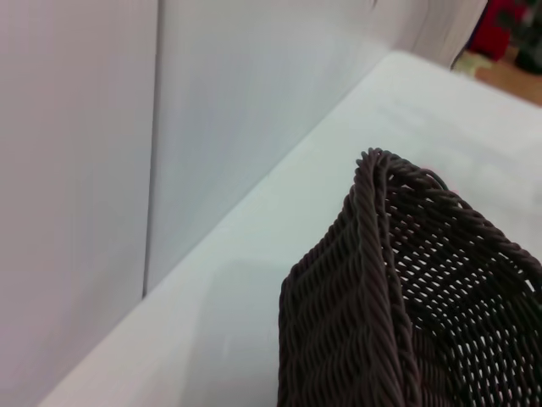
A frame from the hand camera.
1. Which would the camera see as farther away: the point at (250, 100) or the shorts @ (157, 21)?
no shorts visible
2. Please verify whether the lens is less than 0.37 metres from the table @ (279, 213).
nope
